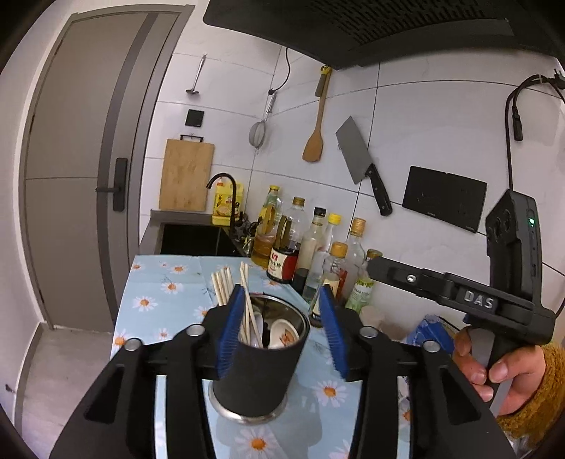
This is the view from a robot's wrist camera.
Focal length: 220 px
The utensil holder at (260, 367) appears at a camera distance of 7.3 inches.
The camera's distance to the surface at (168, 77) comes out to 30.8 inches.
In the real scene, the surface at (247, 132) and the utensil holder at (260, 367) are separated by 45.4 inches, point to point.
The depth of the surface at (448, 159) is 12.0 inches.
For the surface at (247, 132) versus the surface at (310, 282), closer to the camera is the surface at (310, 282).
Between the surface at (131, 80) and the surface at (217, 396), the more distant from the lens is the surface at (131, 80).
